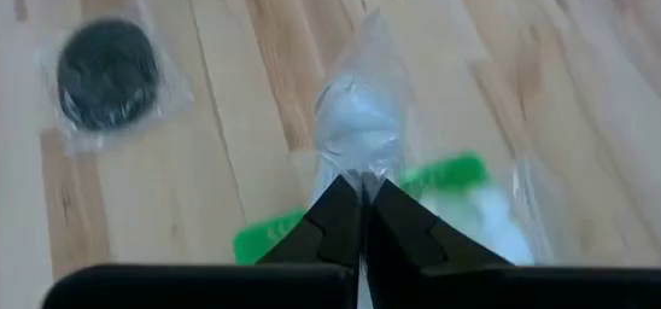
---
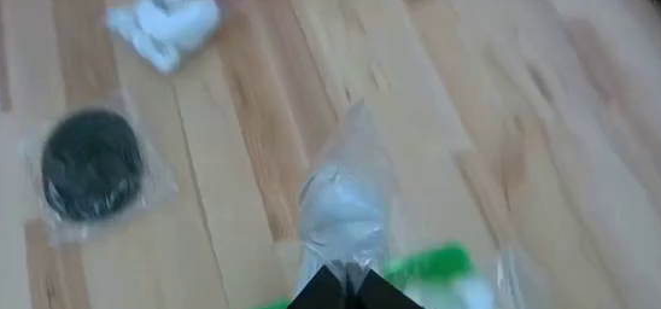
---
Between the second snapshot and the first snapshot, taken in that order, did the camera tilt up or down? down
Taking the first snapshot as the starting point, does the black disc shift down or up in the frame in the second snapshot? down
